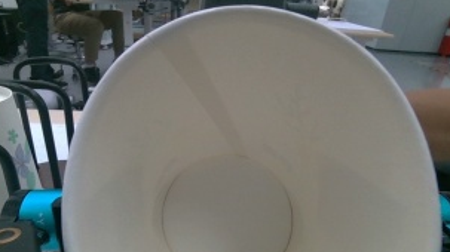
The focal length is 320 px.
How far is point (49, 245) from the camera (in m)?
0.078
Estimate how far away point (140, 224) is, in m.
0.090
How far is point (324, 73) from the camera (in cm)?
7.9
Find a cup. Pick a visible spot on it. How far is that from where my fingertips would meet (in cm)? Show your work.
Where the fingertips would meet: pixel (225, 188), depth ≈ 11.4 cm
Cup: pixel (239, 174), depth ≈ 10.8 cm
Ahead = object depth - fingertip depth = 10.8 - 11.4 = -0.6 cm
Right of the fingertips ≈ 0.5 cm
Down from the fingertips ≈ -0.5 cm
Straight-line distance = √(ahead² + right² + down²) = √((-0.6)² + 0.5² + (-0.5)²) = 0.9 cm
